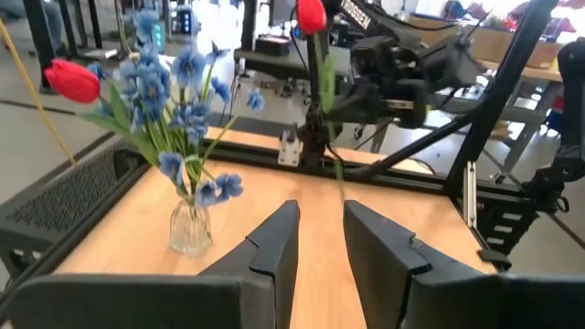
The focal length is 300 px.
Prompt: If a grayscale depth render shows close things white and distant things black, which would be whiter, the vase or the green leaf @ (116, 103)?
Response: The green leaf

Prompt: Does the green leaf come before or after the image centre in a left-to-right scan?
Response: Before

Prompt: Which side of the frame should the arm head for if it wants to avoid the green leaf: right or left?
Response: Right

Prompt: If one sentence says the vase is not left of centre and another says the vase is not right of centre, which sentence is wrong, the second or the first?
Response: The first

Prompt: If a second camera were placed far out along the first camera's view direction, facing back at it, which object would it see as closer, the vase or the green leaf?
Response: The vase

